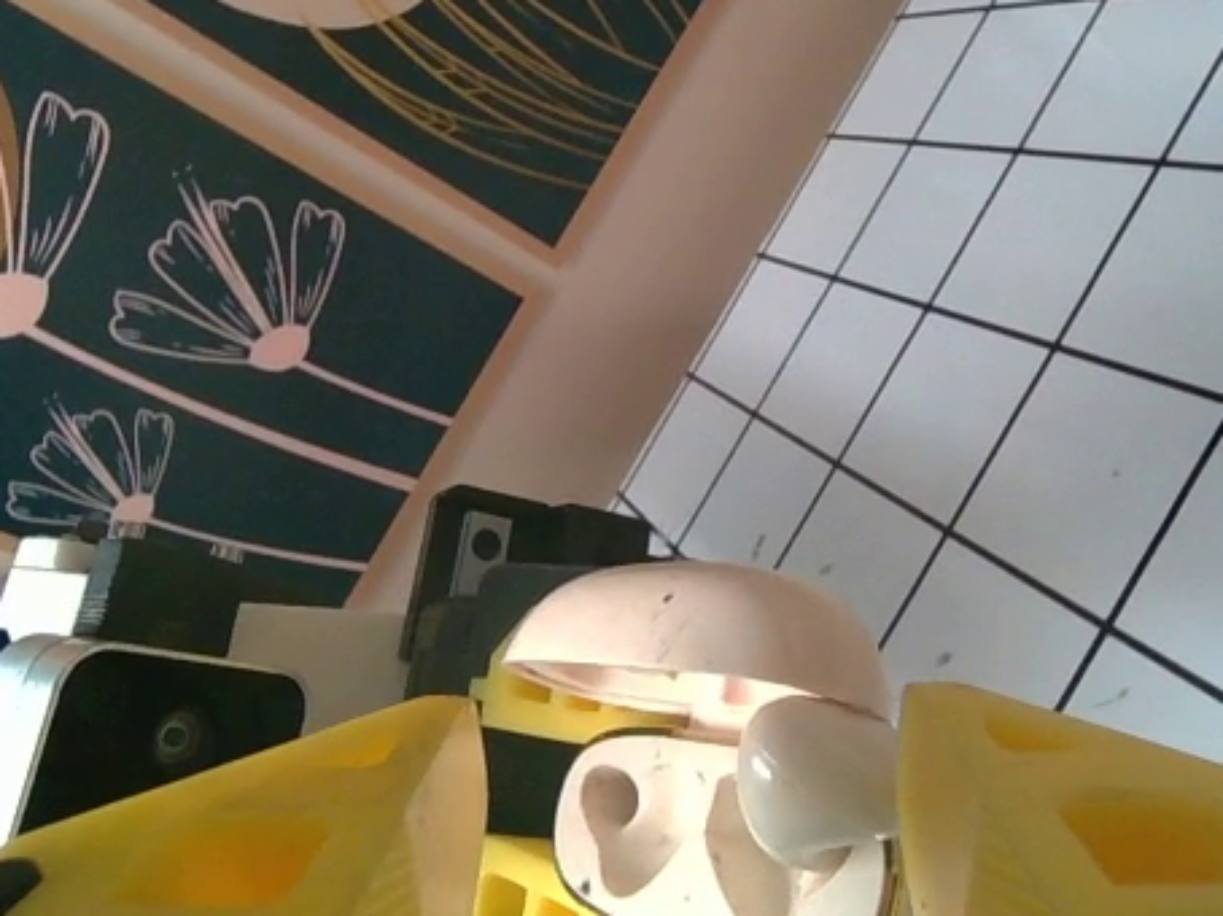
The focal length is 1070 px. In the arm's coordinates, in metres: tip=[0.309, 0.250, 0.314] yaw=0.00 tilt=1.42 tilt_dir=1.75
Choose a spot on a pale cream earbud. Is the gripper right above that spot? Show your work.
Pale cream earbud: pixel (814, 771)
Going straight down, the gripper lands at: (788, 790)
Gap right in the image ≈ 0.002 m
Gap up in the image ≈ 0.000 m
Image right, in the arm's axes = (cos(yaw), sin(yaw)) = (cos(0.00), sin(0.00)) = (1.000, 0.000)
Image up, in the arm's axes = (-sin(yaw), cos(yaw)) = (0.000, 1.000)
Move = gap right × image right + gap up × image up = 0.002 × (1.000, 0.000) + 0.000 × (0.000, 1.000) = (0.002, 0.000) m
Goal = tip + move = (0.309, 0.250) + (0.002, 0.000) = (0.311, 0.250) m
Distance to move = √(0.002² + 0.000²) = 0.002 m
Lined up (within 0.02 m)? 0.002 < 0.02, so yes
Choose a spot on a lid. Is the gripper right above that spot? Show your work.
Lid: pixel (707, 642)
Going straight down, the gripper lands at: (788, 790)
Gap right in the image ≈ -0.002 m
Gap up in the image ≈ 0.013 m
Image right, in the arm's axes = (cos(yaw), sin(yaw)) = (cos(0.00), sin(0.00)) = (1.000, 0.000)
Image up, in the arm's axes = (-sin(yaw), cos(yaw)) = (0.000, 1.000)
Move = gap right × image right + gap up × image up = -0.002 × (1.000, 0.000) + 0.013 × (0.000, 1.000) = (-0.002, 0.013) m
Goal = tip + move = (0.309, 0.250) + (-0.002, 0.013) = (0.307, 0.263) m
Distance to move = √((-0.002)² + 0.013²) = 0.013 m
Lined up (within 0.02 m)? 0.013 < 0.02, so yes
